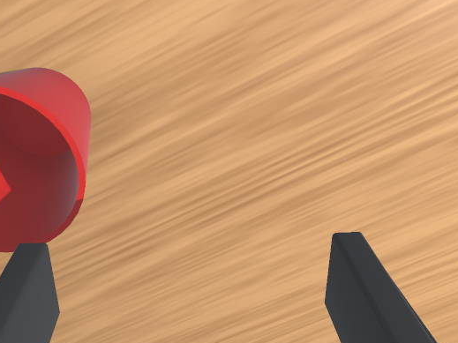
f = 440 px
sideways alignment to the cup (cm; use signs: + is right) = -10.9
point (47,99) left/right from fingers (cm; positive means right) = -6.2
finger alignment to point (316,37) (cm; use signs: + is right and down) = 7.6, -4.1
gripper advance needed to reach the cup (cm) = 13.3
